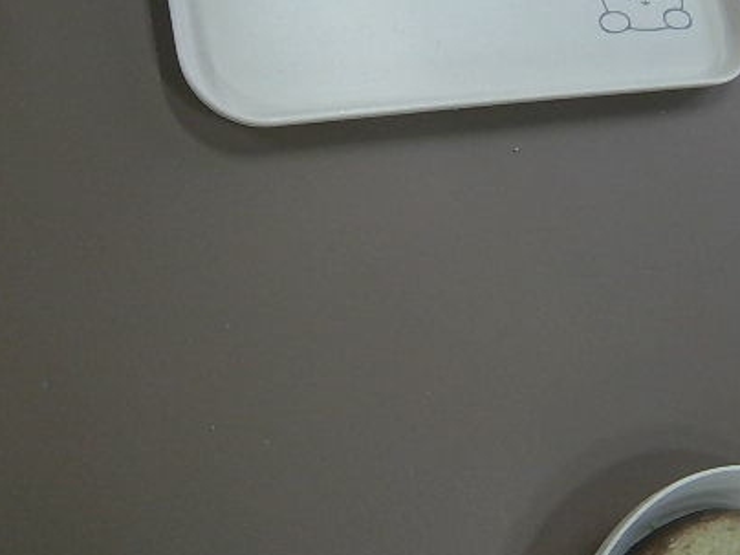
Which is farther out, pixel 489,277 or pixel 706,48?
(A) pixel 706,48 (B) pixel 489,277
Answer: (A) pixel 706,48
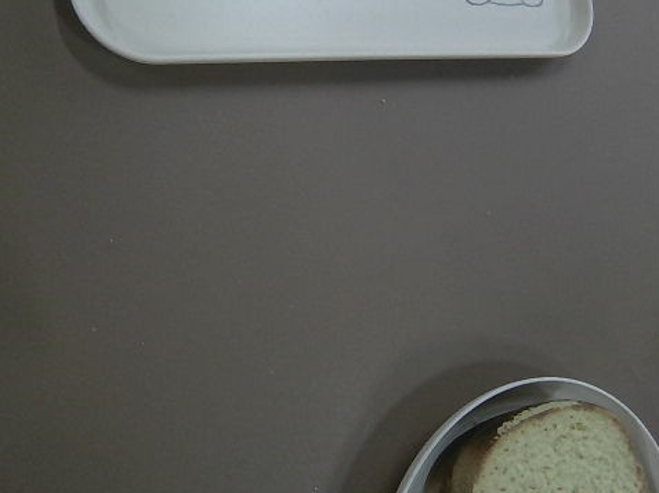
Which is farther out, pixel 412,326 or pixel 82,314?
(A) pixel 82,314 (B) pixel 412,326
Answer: (B) pixel 412,326
